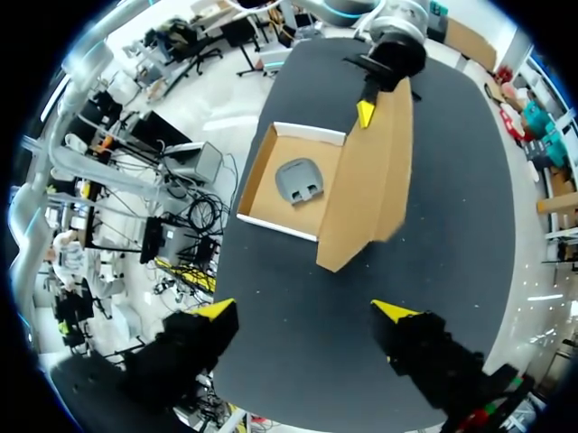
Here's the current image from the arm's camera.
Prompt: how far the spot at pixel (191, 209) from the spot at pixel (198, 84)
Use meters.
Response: Close to 1.877 m.

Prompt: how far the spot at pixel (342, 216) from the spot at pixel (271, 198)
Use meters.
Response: Close to 0.168 m.

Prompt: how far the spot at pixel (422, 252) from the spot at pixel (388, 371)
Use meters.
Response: Close to 0.248 m.

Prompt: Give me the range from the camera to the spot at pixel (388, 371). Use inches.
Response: Looks like 10.8 in.

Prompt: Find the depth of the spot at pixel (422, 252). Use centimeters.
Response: About 29.5 cm from the camera.

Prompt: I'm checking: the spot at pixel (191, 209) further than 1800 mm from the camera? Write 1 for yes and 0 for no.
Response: 0

